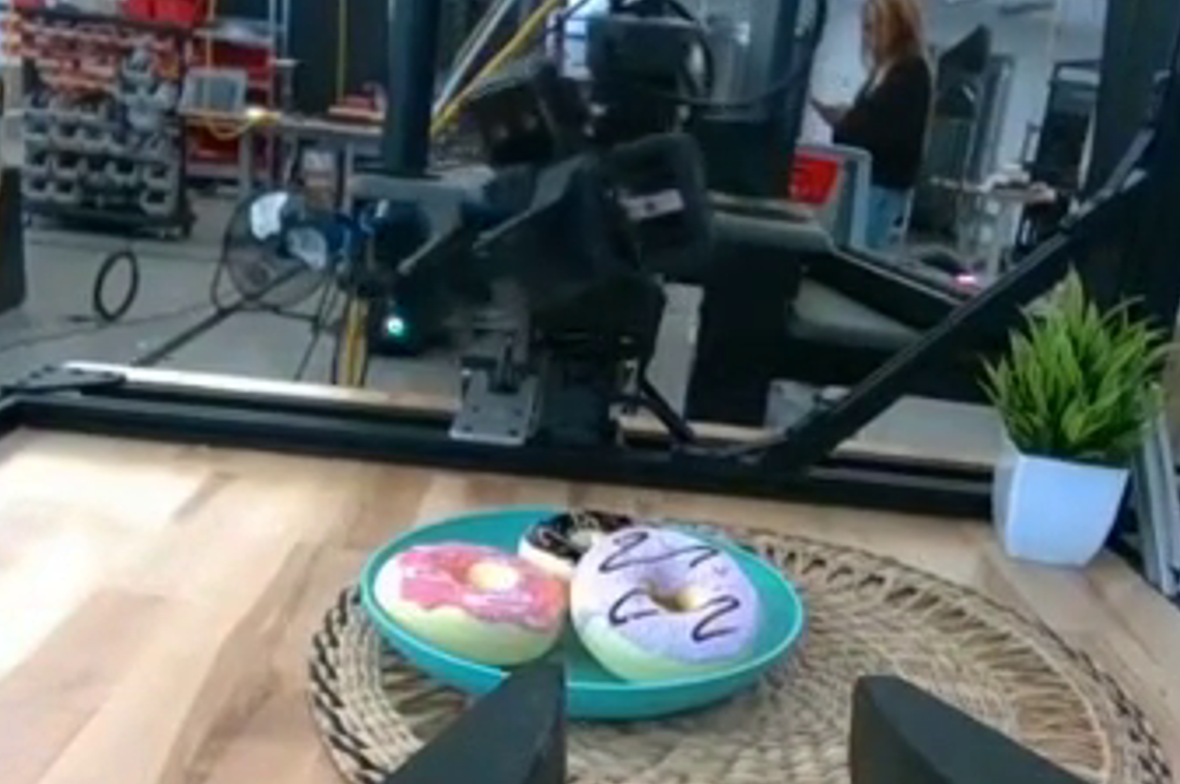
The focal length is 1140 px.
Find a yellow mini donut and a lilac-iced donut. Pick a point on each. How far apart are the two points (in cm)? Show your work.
Yellow mini donut: at (460, 593), depth: about 45.0 cm
Lilac-iced donut: at (663, 586), depth: about 45.4 cm
Difference in the image plane: about 8.0 cm
Depth difference = 45.4 - 45.0 = 0.4 cm
Distance = sqrt(difference in the image plane^2 + depth difference^2) = sqrt(8.0^2 + 0.4^2) = 8.0 cm
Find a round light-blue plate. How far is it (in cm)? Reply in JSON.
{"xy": [600, 698], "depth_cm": 39.3}
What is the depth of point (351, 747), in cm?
37.6
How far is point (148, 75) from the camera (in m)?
3.717
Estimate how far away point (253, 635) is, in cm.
43.2
